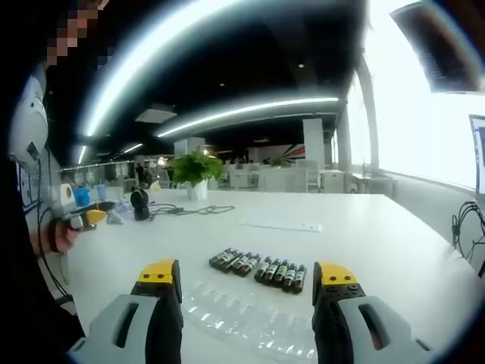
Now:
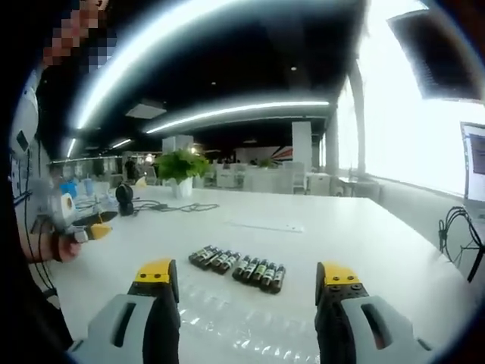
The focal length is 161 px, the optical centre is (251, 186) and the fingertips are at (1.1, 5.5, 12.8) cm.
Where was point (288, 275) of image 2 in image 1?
[309, 275]
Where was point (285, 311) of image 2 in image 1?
[307, 311]
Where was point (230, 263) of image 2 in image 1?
[251, 265]
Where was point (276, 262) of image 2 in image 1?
[297, 262]
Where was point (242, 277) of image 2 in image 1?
[264, 279]
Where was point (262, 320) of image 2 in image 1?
[285, 321]
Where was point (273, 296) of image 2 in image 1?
[295, 296]
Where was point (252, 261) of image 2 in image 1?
[273, 262]
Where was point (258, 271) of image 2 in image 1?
[279, 272]
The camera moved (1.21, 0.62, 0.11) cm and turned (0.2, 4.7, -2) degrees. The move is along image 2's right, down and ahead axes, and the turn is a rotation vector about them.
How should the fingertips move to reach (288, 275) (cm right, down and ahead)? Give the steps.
In image 1: (309, 275)
Lens distortion: too large to triangulate
Depth ≈ 26.9 cm
Right of the camera ≈ 7.2 cm
Down from the camera ≈ 17.0 cm
From the fingertips = (right, down, depth) - fingertips = (7.2, 17.0, 26.9) - (1.1, 5.5, 12.8) = (6.1, 11.5, 14.1) cm
Would the fingertips close on that exact spot? no
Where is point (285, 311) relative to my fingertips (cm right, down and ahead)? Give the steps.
In image 1: (307, 311)
Lens distortion: too large to triangulate
Depth ≈ 17.9 cm
Right of the camera ≈ 5.0 cm
Down from the camera ≈ 18.2 cm
From the fingertips = (right, down, depth) - fingertips = (5.0, 18.2, 17.9) - (1.1, 5.5, 12.8) = (3.9, 12.7, 5.1) cm
Would the fingertips close on that exact spot? no
